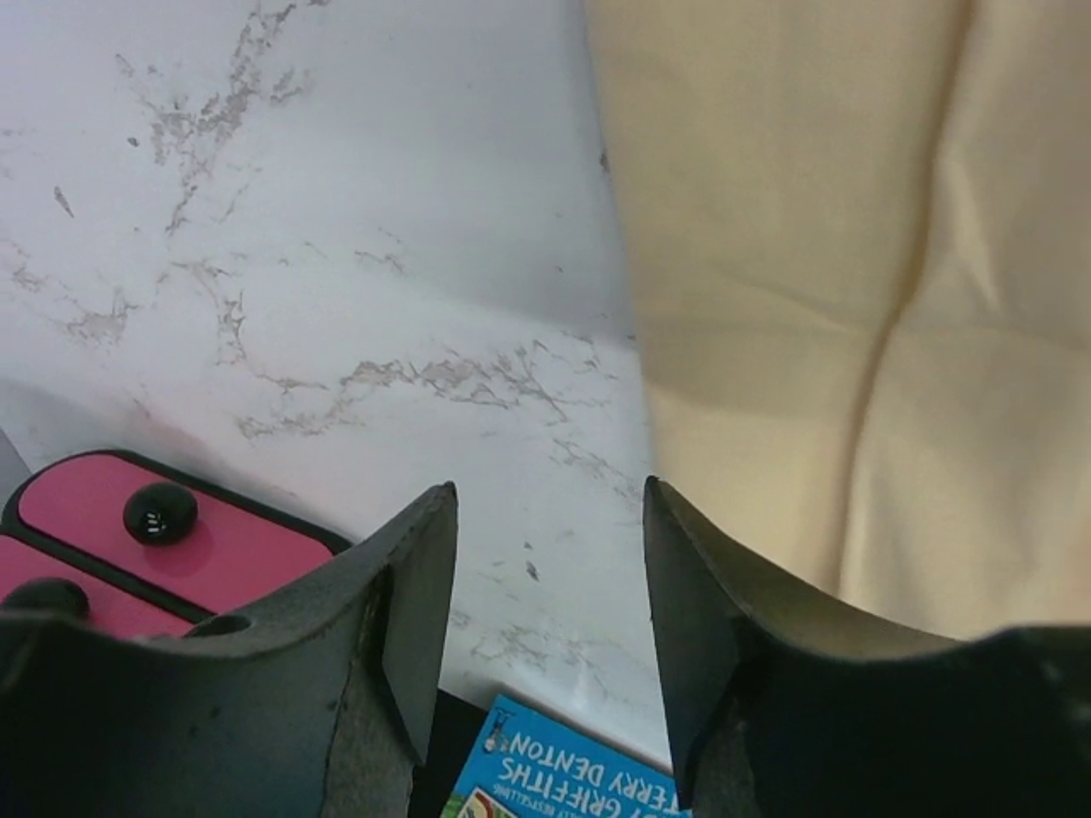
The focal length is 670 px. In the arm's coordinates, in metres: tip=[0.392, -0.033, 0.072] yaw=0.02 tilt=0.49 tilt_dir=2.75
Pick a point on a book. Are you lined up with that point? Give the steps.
Book: pixel (532, 767)
Where the gripper would land: (637, 362)
Offset right in the image ≈ -0.027 m
Offset up in the image ≈ -0.236 m
Image right, in the arm's axes = (cos(yaw), sin(yaw)) = (cos(0.02), sin(0.02)) = (1.000, 0.020)
Image up, in the arm's axes = (-sin(yaw), cos(yaw)) = (-0.020, 1.000)
Move = offset right * image right + offset up * image up = -0.027 * (1.000, 0.020) + (-0.236) * (-0.020, 1.000) = (-0.022, -0.237) m
New position = tip + move = (0.392, -0.033) + (-0.022, -0.237) = (0.370, -0.270) m
Length of the move = sqrt((-0.022)^2 + (-0.237)^2) = 0.238 m
Lined up (within 0.02 m)? 0.238 >= 0.02, so no
